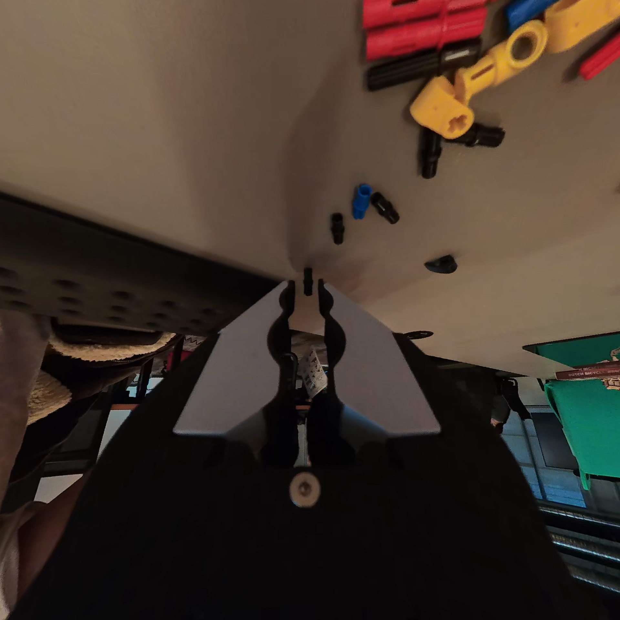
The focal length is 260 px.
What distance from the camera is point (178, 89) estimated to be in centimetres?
6.7

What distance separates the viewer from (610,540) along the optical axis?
3.963 m

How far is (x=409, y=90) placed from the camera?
0.068m

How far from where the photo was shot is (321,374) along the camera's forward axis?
300.2cm

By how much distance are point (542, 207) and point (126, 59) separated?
5.86 inches

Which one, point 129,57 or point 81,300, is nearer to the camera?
point 129,57

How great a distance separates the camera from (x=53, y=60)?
2.40 inches

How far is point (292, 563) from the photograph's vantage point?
1.61 inches

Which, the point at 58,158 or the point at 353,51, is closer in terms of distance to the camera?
the point at 353,51

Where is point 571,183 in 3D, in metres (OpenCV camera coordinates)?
(0.097, -0.047, 0.097)

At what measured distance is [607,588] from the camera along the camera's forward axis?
3203mm

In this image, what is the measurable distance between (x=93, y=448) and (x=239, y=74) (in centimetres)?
183.2

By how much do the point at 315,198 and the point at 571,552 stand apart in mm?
6480

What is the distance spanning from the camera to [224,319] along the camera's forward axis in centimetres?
17.5

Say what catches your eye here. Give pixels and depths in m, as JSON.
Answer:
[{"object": "small black pin", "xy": [307, 280], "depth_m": 0.150}]

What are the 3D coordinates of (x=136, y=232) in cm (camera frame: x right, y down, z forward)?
(-7.9, -3.6, 11.9)

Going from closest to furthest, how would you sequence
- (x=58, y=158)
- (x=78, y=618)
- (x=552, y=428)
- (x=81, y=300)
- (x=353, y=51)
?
(x=78, y=618) < (x=353, y=51) < (x=58, y=158) < (x=81, y=300) < (x=552, y=428)

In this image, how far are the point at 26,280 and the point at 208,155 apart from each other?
0.109 m
